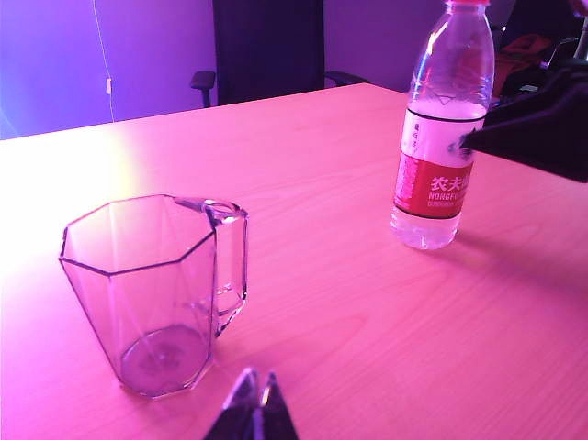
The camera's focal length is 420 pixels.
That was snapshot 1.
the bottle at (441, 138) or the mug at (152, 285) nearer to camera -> mug
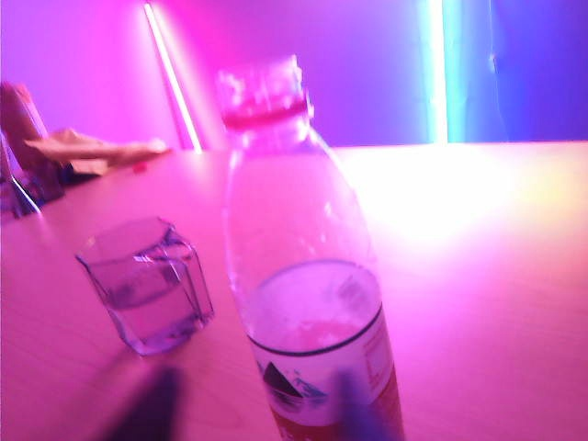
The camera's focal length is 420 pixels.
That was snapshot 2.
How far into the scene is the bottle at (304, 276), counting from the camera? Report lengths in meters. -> 0.158
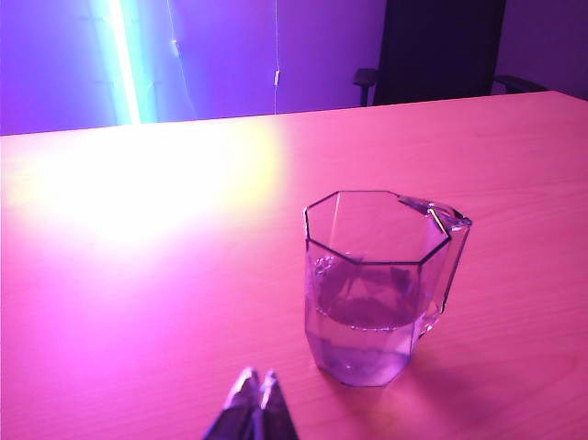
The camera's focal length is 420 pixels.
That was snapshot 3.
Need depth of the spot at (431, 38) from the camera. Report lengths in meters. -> 1.651
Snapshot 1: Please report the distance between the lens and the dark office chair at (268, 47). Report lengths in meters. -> 1.723
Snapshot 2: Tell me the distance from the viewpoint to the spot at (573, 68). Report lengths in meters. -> 1.507
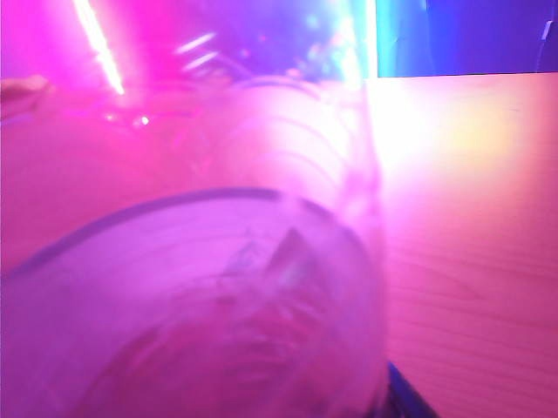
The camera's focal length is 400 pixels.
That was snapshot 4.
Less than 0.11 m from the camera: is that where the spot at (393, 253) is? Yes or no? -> No
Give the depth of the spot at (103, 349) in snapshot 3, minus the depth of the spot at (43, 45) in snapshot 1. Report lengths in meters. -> -1.253
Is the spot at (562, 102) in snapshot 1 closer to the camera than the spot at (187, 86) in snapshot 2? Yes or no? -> Yes
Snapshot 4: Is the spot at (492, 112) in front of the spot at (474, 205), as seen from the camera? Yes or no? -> No
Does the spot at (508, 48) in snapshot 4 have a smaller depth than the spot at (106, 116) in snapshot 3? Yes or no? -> Yes
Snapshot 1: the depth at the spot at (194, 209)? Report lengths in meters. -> 0.258
